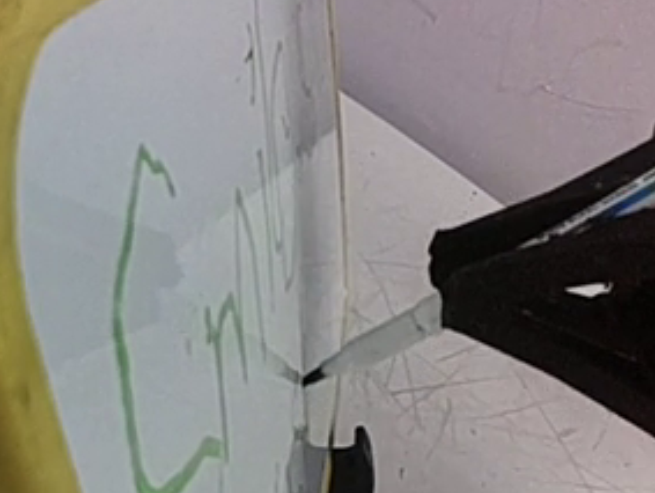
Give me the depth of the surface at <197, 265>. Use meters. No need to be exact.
0.10 meters
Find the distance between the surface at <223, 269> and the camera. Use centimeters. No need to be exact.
12 centimeters
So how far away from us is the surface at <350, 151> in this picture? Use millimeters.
650 millimeters
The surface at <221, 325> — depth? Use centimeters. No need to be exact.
12 centimeters
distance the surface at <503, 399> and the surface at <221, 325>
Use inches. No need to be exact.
15 inches
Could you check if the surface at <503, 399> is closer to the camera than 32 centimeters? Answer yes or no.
No
